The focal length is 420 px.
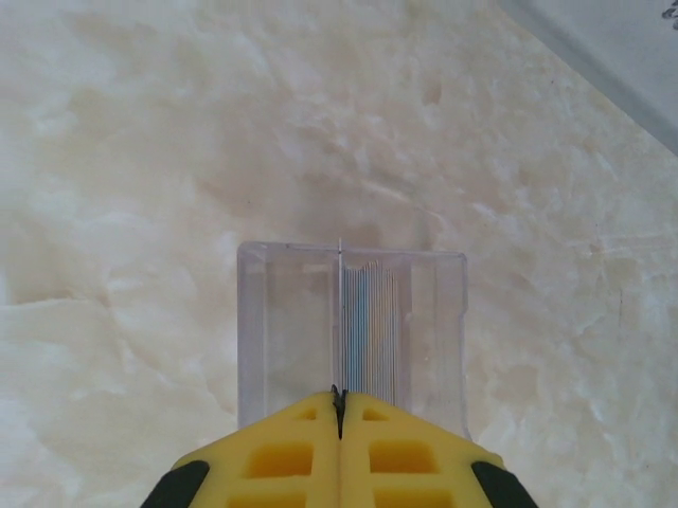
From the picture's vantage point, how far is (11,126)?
0.155 meters

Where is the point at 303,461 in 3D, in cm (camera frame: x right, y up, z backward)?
(-0.6, -3.5, -7.1)

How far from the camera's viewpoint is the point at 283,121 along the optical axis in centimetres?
19.9

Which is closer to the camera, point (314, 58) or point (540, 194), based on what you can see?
point (314, 58)

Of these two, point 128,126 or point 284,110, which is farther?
point 284,110

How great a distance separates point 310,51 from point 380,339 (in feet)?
0.486

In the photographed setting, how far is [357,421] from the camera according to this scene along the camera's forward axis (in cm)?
7.7

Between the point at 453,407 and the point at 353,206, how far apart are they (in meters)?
0.121

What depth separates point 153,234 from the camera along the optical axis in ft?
0.563

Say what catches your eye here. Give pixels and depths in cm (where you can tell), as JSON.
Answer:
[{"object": "credit cards", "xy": [371, 328], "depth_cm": 20.6}, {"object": "clear box", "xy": [275, 328]}]

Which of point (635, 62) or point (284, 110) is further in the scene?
point (635, 62)

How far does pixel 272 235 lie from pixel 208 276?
3.4 centimetres

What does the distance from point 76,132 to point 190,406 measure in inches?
4.70

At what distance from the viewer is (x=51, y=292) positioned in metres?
0.156

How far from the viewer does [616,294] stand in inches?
11.34

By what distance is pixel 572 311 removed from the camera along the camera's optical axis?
10.59 inches

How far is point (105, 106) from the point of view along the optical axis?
16.8 centimetres

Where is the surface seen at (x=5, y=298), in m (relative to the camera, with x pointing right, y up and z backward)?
(-0.121, -0.015, -0.150)
